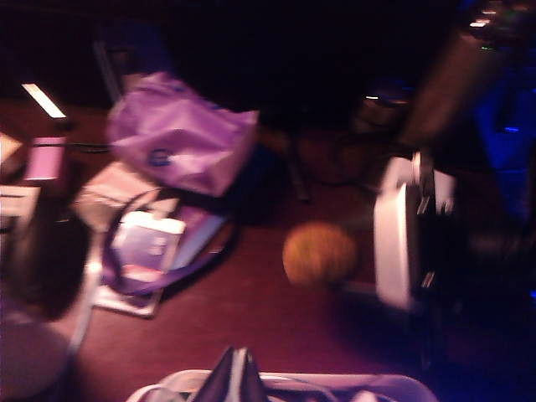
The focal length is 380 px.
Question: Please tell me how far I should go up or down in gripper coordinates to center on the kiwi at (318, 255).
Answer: Down 118 mm.

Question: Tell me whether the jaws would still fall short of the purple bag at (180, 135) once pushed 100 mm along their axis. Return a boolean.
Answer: True

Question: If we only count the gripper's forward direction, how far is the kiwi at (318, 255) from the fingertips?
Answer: 197 mm.

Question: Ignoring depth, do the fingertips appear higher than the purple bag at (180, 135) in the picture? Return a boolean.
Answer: False.

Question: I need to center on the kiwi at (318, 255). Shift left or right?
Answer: Right.

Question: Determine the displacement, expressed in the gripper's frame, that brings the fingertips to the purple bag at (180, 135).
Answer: Left 91 mm, down 50 mm, forward 310 mm.

